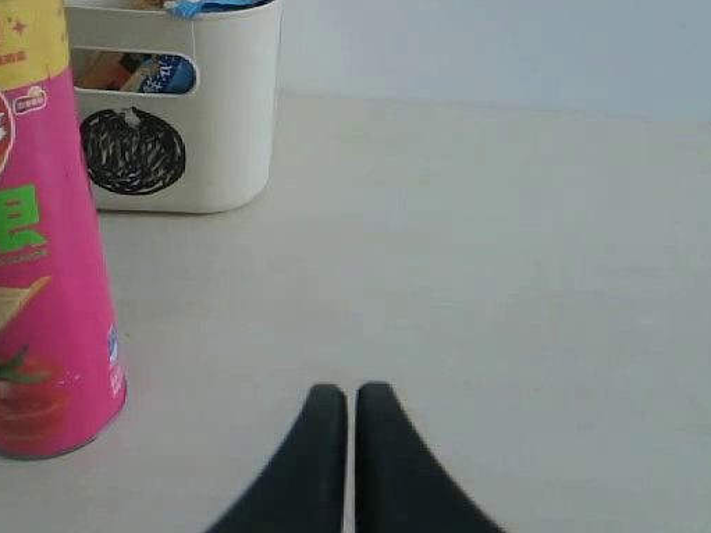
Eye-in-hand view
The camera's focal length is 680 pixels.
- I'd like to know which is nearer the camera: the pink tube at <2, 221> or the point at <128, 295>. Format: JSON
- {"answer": "pink tube at <2, 221>"}
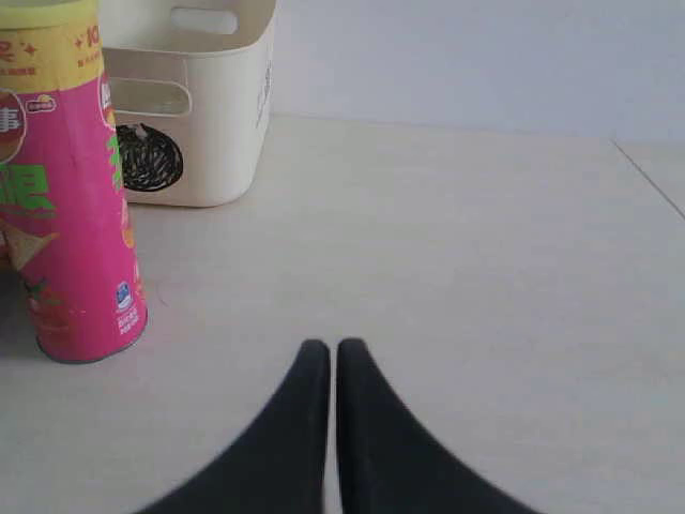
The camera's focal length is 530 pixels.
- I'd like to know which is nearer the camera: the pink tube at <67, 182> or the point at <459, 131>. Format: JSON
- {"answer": "pink tube at <67, 182>"}
